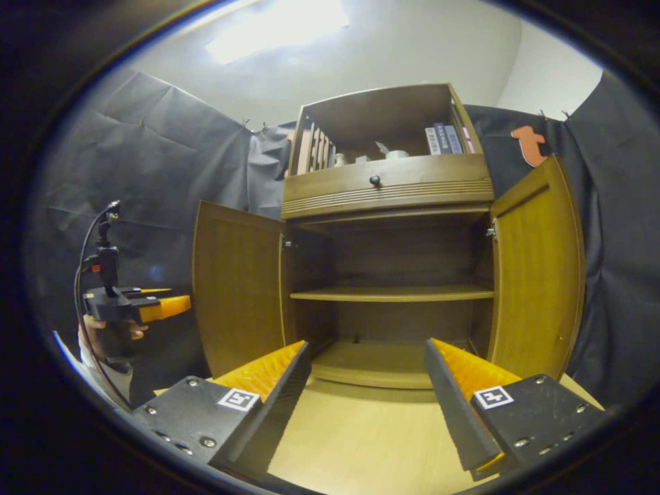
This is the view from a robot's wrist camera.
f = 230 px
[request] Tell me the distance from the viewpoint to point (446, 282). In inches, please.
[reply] 28.4 inches
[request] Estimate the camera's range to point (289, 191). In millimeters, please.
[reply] 578 millimeters
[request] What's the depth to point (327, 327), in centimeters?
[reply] 78.9 centimeters
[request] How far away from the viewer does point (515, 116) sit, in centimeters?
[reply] 61.6 centimeters
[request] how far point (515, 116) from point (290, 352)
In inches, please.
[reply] 53.2 inches
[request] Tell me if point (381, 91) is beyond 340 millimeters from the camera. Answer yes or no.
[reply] yes
